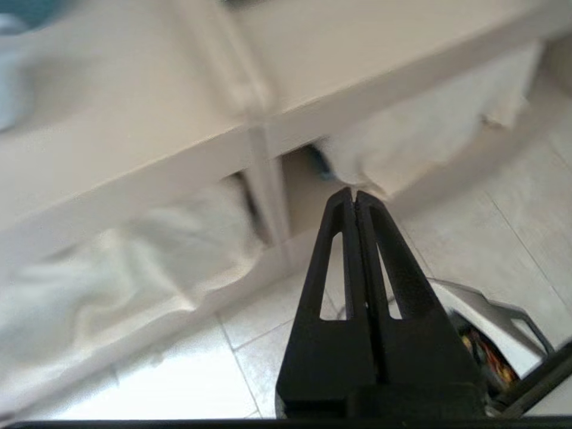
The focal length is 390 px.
Operator: how far away is pixel (x=143, y=402) from the camera in this shot
Reply in plain English.
Robot: Roughly 1.15 metres from the viewpoint.
Operator: What's the length of the vector from pixel (x=544, y=236) to pixel (x=143, y=402)? Reply in plain English.
Robot: Around 1.38 metres.
Operator: What is the distance between the camera and pixel (x=196, y=339)? Reply in plain English.
Robot: Close to 1.18 metres.
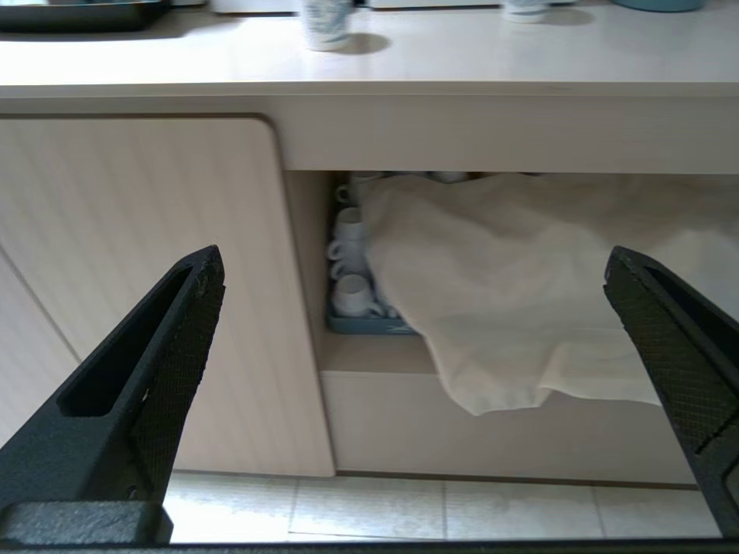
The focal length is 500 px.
Operator: how far away is pixel (x=569, y=426) from the camera in this shot
Reply in plain English.
Robot: Roughly 0.93 metres from the viewpoint.
Operator: What's the length of the vector from pixel (x=254, y=104) to pixel (x=13, y=364)? Reply in plain English.
Robot: Around 0.70 metres.
Operator: What is the distance between the camera and pixel (x=315, y=262)? Reply in plain English.
Robot: Close to 0.79 metres.
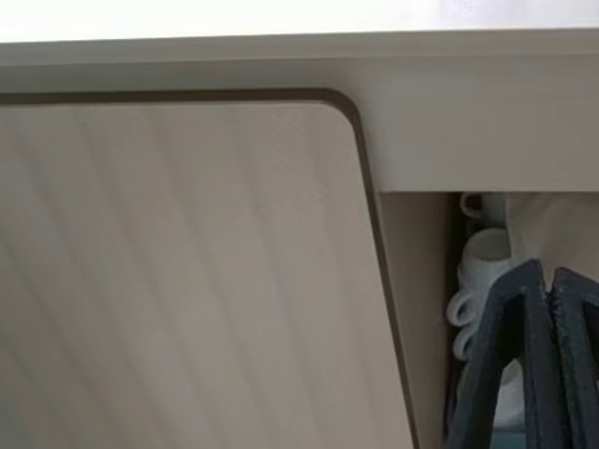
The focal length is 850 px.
Operator: how far away is pixel (x=189, y=124) from the camera in this shot
Reply in plain English.
Robot: Roughly 0.51 metres from the viewpoint.
Operator: What's the length of the vector from pixel (x=322, y=178) to pixel (x=143, y=124)? Reply in plain English.
Robot: Around 0.10 metres.
Operator: What is the distance between the camera and pixel (x=305, y=4)? Reply in plain English.
Robot: Close to 0.50 metres.
